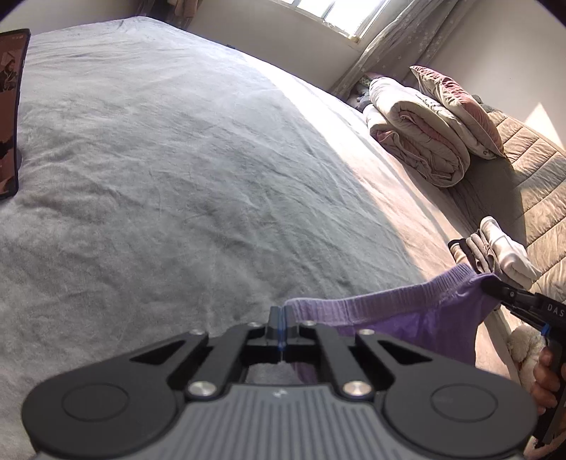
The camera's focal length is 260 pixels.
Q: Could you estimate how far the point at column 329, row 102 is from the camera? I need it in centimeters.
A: ~110.5 centimeters.
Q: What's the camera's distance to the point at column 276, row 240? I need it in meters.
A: ~0.291 meters.
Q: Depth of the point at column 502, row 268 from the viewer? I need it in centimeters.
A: ~43.3 centimeters.
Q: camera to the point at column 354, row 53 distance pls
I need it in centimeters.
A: ~185.3 centimeters.
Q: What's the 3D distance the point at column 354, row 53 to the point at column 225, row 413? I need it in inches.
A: ~104.6 inches.
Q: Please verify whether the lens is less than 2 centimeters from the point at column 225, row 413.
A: Nope.
